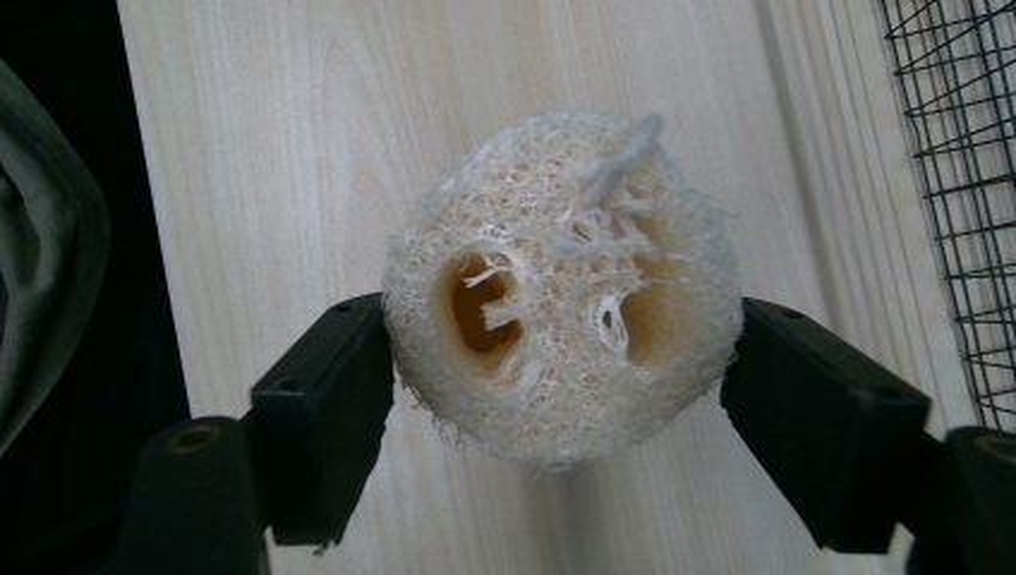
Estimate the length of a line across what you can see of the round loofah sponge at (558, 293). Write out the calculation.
Real size ~ 5.8 cm
Edges: (410, 387), (706, 201)
Size in the image = sqrt((706 - 410)**2 + (387 - 201)**2) = 350 px
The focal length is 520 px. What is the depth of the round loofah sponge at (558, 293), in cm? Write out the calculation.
Depth = focal length * real size / size in the image = 520 * 5.8 / 350 = 8.6 cm
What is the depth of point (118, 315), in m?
0.263
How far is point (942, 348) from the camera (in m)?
0.164
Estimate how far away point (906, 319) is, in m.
0.165
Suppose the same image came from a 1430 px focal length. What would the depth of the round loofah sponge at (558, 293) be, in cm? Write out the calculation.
Depth = focal length * real size / size in the image = 1430 * 5.8 / 350 = 23.7 cm
